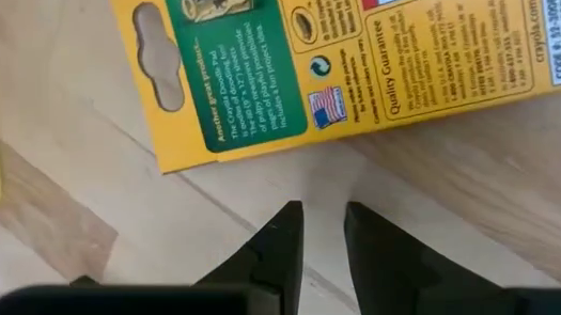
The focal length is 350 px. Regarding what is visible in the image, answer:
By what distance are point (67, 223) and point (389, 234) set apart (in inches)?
5.70

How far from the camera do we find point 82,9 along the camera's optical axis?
126 millimetres

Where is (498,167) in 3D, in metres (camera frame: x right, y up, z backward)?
(0.057, -0.003, -0.089)

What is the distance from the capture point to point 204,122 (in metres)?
0.110

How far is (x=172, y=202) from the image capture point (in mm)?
132

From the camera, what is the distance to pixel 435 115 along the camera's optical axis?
0.087 meters

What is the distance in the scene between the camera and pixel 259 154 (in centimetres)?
10.6

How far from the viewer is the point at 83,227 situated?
15.5cm

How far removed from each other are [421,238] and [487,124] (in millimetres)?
37

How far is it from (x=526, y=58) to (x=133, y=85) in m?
0.120

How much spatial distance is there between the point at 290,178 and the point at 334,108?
0.096ft

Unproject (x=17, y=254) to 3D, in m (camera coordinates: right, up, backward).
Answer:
(-0.133, -0.049, -0.179)

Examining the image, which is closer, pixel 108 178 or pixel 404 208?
pixel 404 208

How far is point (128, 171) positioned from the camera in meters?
0.137

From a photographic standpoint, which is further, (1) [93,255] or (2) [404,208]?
(1) [93,255]

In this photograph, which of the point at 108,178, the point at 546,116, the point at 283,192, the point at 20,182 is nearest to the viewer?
the point at 546,116

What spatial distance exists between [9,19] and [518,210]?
19.2 cm

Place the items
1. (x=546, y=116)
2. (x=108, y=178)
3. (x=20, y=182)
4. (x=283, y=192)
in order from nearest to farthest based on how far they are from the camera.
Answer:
(x=546, y=116), (x=283, y=192), (x=108, y=178), (x=20, y=182)

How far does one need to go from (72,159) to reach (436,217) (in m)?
0.142

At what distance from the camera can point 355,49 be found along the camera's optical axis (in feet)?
0.293

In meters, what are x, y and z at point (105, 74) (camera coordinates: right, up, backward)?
(-0.065, 0.031, -0.129)

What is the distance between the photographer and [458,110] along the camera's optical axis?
85 millimetres

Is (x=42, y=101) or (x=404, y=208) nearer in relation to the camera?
(x=404, y=208)
